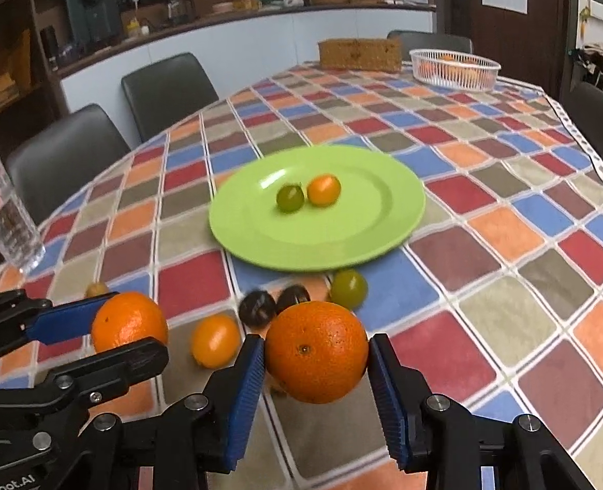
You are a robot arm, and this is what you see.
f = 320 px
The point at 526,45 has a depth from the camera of 147.0cm.
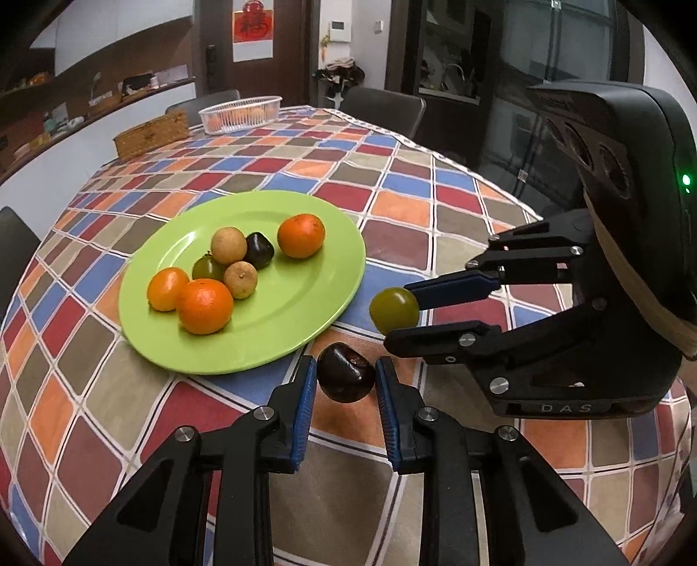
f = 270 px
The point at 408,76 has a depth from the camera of 137.0cm.
